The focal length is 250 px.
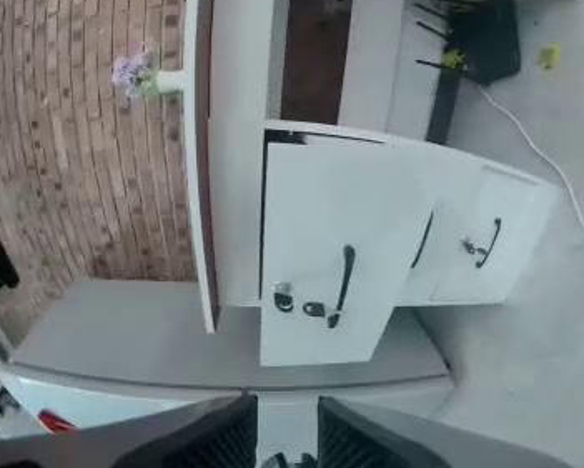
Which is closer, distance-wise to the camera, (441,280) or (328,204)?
(328,204)

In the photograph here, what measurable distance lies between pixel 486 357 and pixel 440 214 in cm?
48.4

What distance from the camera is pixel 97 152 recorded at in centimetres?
78.2

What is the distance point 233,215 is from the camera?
382 mm

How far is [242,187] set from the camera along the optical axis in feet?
1.20

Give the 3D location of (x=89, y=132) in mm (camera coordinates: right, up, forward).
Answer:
(-714, 389, 748)

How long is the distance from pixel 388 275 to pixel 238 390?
499mm

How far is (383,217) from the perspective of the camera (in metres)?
0.25

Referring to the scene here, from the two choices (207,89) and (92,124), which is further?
(92,124)

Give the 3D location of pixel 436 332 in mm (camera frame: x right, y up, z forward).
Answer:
(508, -327, 758)

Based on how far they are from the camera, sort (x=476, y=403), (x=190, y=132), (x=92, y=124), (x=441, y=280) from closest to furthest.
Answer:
(x=190, y=132) → (x=441, y=280) → (x=476, y=403) → (x=92, y=124)

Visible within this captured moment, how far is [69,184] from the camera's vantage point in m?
0.81

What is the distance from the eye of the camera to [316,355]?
0.33 m

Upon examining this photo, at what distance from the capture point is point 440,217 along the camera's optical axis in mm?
400

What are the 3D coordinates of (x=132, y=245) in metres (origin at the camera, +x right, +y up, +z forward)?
(-0.663, -0.031, 0.948)

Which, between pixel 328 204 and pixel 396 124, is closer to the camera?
pixel 328 204

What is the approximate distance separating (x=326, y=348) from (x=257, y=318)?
1.748ft

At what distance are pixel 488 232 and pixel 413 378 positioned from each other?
46.6 cm

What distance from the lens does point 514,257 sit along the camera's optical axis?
471 millimetres

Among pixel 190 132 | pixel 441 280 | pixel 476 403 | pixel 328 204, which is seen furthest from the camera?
pixel 476 403

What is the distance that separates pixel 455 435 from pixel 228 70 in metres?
0.39

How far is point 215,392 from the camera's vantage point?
1.744 feet

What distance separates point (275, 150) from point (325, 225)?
84 mm
